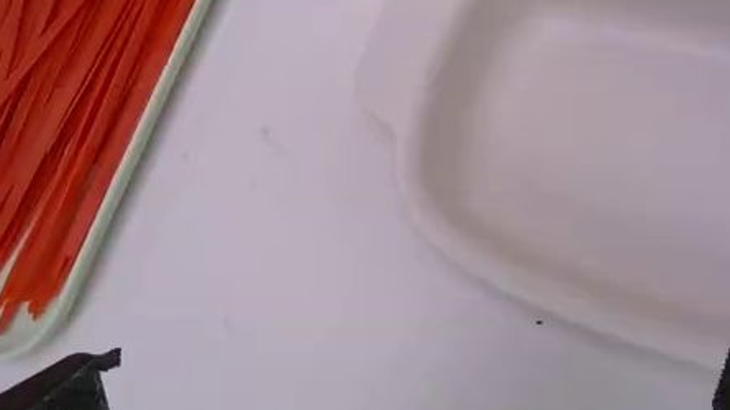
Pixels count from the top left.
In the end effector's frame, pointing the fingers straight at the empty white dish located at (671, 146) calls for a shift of 0.102 m to the right and 0.037 m down.
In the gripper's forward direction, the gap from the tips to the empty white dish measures 0.161 m.
